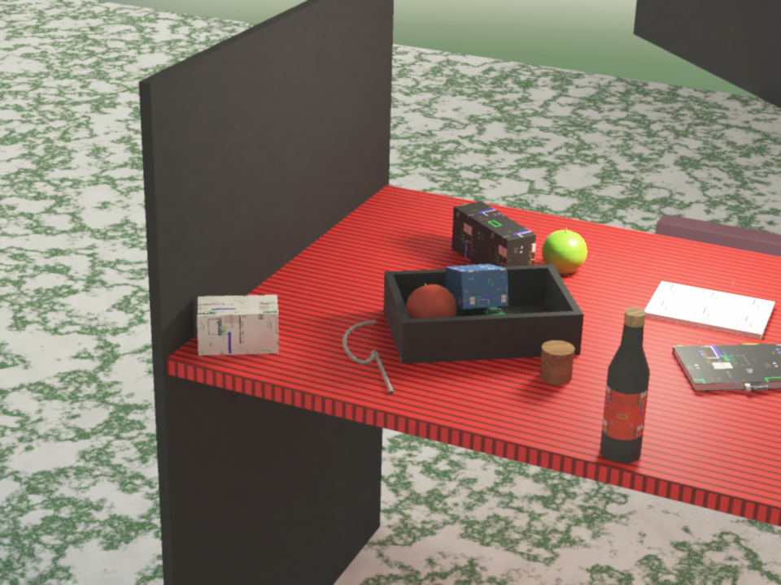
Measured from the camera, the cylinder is 8 feet away.
